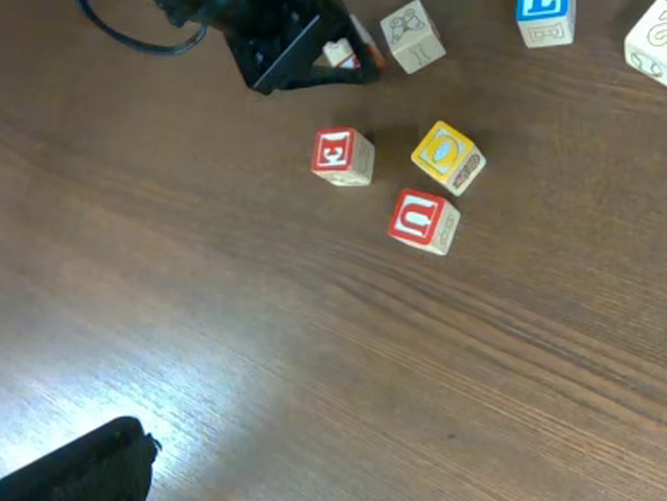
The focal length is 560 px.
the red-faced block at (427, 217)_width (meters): 0.038
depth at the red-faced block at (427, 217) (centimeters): 33.5
